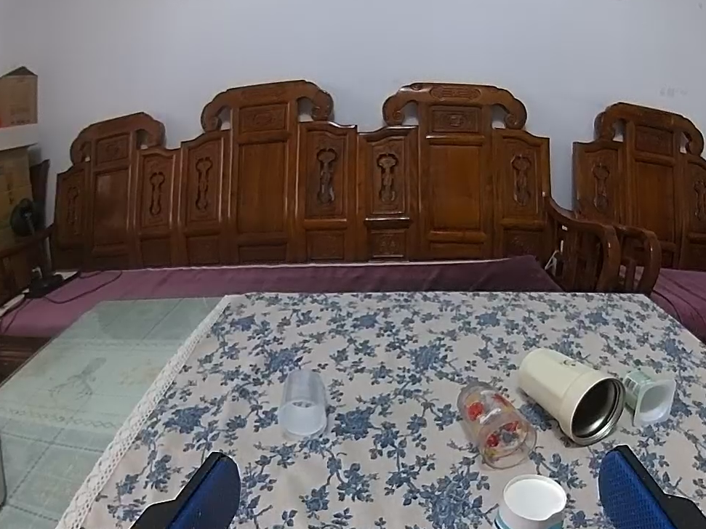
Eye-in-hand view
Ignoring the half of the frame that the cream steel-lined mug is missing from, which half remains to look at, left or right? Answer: right
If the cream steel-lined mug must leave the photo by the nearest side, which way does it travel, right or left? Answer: right
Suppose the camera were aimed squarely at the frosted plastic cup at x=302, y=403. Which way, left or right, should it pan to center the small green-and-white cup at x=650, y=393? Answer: right
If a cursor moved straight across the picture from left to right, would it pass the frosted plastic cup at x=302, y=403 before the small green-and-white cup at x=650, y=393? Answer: yes
